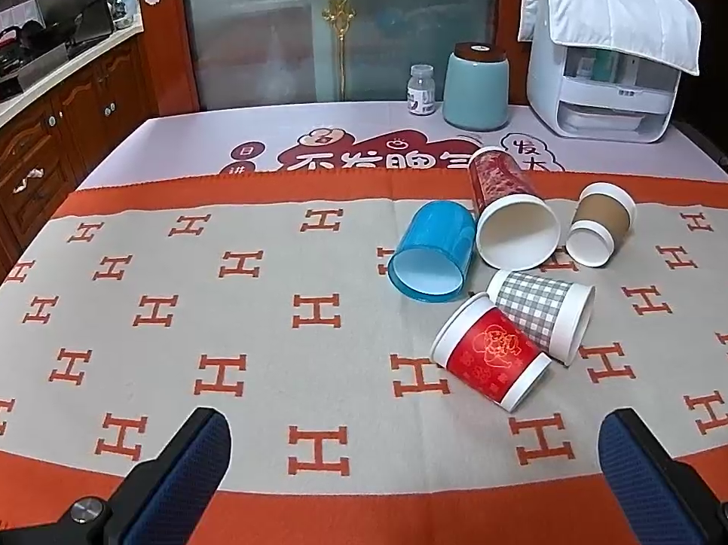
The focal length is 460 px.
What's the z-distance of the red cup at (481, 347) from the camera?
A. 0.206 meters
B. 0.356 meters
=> B. 0.356 meters
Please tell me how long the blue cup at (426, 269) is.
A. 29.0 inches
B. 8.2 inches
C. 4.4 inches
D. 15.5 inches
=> C. 4.4 inches
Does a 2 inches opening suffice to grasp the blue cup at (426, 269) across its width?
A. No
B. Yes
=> A. No
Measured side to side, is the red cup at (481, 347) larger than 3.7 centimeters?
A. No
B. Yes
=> B. Yes
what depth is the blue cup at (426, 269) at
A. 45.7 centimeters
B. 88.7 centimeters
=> A. 45.7 centimeters
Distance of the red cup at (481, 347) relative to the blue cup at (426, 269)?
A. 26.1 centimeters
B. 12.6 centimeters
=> B. 12.6 centimeters
